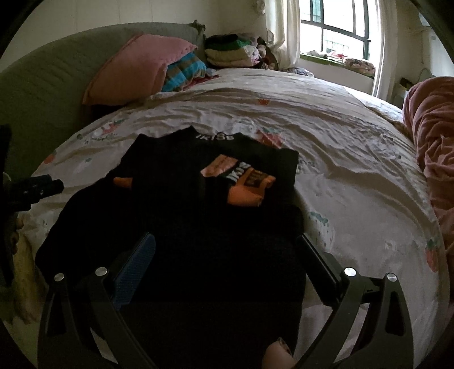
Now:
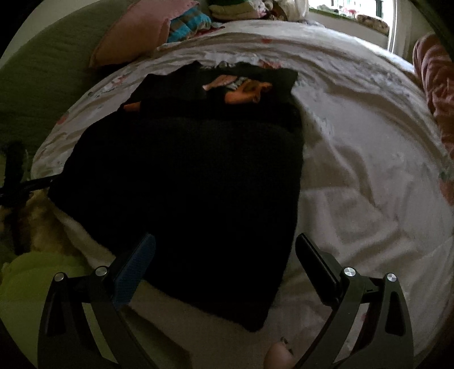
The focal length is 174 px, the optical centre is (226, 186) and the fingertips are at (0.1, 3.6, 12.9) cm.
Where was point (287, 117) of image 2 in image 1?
[291, 226]
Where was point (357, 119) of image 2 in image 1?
[355, 212]
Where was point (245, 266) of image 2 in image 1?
out of view
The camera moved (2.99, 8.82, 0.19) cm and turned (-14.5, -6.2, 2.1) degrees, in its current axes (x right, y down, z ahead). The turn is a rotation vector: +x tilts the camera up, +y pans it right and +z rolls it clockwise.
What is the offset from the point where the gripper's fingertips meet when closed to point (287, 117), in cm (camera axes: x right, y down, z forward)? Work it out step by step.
Same point in image 1: (291, 226)
Lens distortion: too large to triangulate
Estimated depth ≈ 21.4 cm
Right of the camera ≈ 8.3 cm
Down from the camera ≈ -9.3 cm
From the fingertips = (right, down, depth) - fingertips = (8.3, -9.3, 21.4) - (0.1, 3.6, 12.9) = (8.2, -12.9, 8.5) cm
Is that point where the fingertips would close? no
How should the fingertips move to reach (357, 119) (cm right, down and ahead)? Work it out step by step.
Same point in image 1: (355, 212)
Lens distortion: too large to triangulate
Estimated depth ≈ 20.8 cm
Right of the camera ≈ 21.4 cm
Down from the camera ≈ -10.9 cm
From the fingertips = (right, down, depth) - fingertips = (21.4, -10.9, 20.8) - (0.1, 3.6, 12.9) = (21.3, -14.5, 7.9) cm
Is that point where the fingertips would close? no
